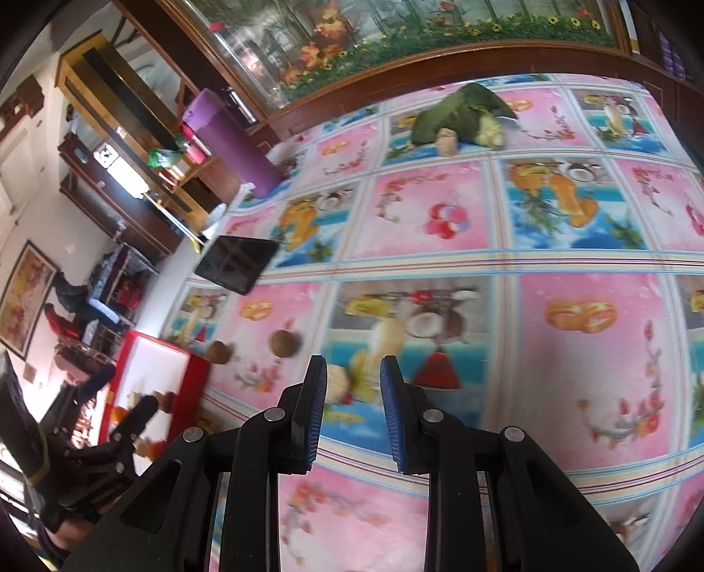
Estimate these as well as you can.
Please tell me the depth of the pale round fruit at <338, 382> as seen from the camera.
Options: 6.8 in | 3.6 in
6.8 in

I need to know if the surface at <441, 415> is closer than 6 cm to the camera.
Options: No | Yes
No

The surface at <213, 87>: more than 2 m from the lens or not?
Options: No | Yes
No

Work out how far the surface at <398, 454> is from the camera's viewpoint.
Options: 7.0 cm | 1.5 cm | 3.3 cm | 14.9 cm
7.0 cm

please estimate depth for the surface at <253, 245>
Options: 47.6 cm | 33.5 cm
33.5 cm

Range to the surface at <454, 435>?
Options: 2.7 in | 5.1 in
2.7 in

